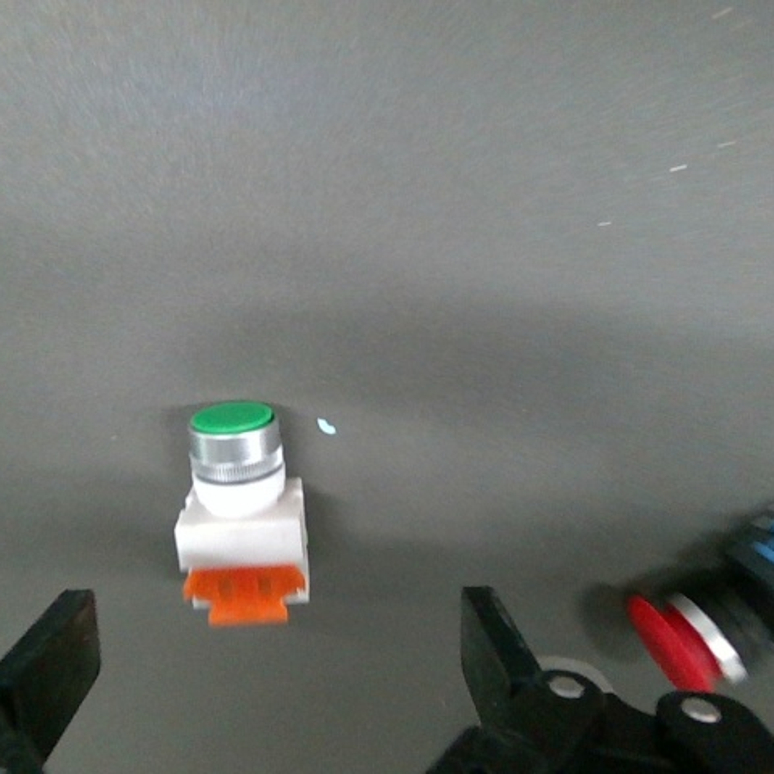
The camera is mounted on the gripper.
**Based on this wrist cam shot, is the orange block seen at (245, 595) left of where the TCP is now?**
Yes

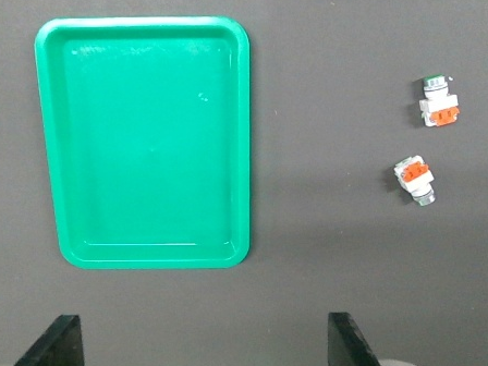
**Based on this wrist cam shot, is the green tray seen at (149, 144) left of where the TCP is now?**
Yes

